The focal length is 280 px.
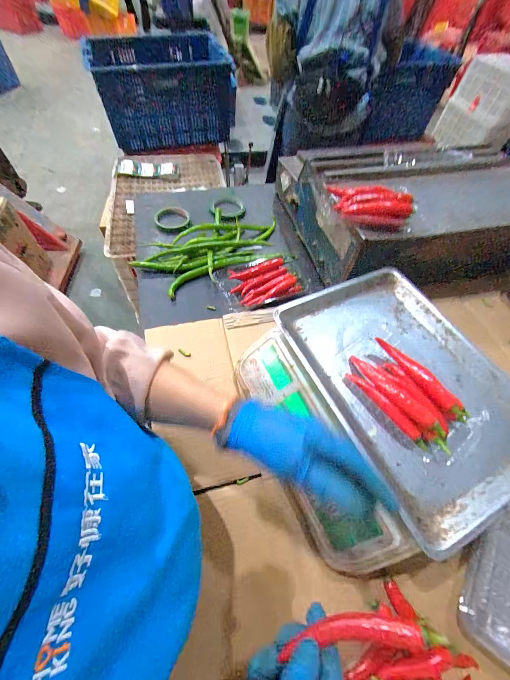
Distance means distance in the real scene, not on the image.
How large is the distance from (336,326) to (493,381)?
0.222m

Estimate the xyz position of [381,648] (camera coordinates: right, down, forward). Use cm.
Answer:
(13.9, 33.9, 30.7)

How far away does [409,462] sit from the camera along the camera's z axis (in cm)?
32.9

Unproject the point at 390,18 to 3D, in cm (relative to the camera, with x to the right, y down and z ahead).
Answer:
(55.5, -131.4, 114.0)

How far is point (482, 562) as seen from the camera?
35.9cm

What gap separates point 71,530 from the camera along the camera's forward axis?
15.7cm

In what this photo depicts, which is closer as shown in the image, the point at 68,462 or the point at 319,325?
the point at 68,462

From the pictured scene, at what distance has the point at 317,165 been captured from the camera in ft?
1.894

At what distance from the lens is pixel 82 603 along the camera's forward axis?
159mm

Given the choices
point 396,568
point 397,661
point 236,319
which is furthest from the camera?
point 236,319

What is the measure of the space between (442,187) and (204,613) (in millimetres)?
834

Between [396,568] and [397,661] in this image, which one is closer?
[397,661]

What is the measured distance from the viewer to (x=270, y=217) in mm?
779

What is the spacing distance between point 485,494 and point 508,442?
81 millimetres

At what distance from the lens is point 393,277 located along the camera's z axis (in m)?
0.474

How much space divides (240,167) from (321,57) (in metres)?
0.873

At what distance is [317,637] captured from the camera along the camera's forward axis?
221 mm

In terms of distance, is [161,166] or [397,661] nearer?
[397,661]

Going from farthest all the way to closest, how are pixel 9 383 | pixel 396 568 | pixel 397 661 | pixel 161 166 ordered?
pixel 161 166
pixel 396 568
pixel 397 661
pixel 9 383

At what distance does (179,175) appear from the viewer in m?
1.146

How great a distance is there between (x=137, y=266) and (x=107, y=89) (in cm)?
108.3

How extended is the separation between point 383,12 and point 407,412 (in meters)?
1.586

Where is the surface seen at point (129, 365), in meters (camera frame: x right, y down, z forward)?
(-0.137, 0.027, 0.303)
